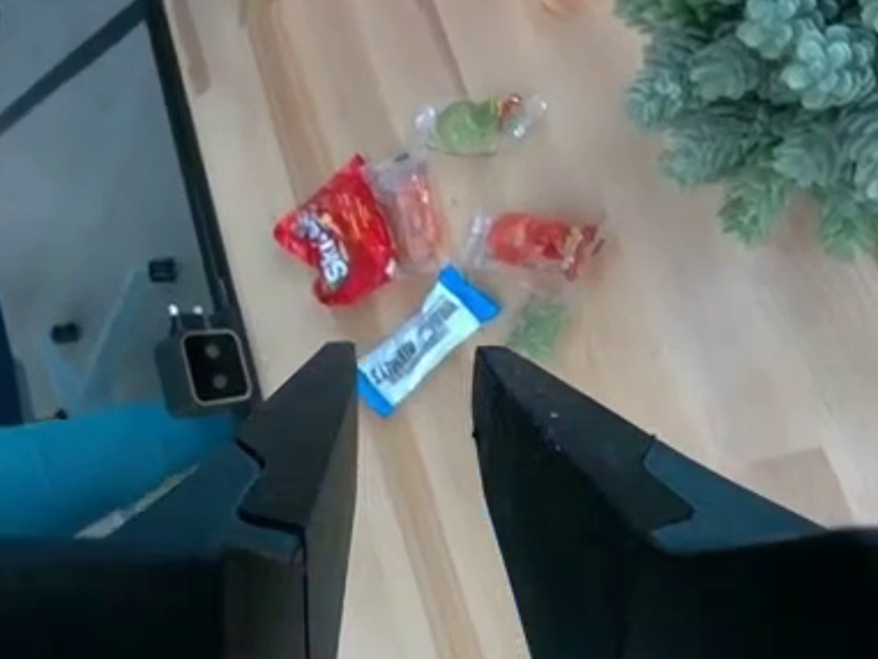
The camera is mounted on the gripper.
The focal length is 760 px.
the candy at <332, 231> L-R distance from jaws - 3 cm left
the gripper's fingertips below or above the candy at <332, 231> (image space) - below
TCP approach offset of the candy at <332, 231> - 30 cm
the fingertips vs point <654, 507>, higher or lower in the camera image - higher
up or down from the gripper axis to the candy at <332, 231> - down
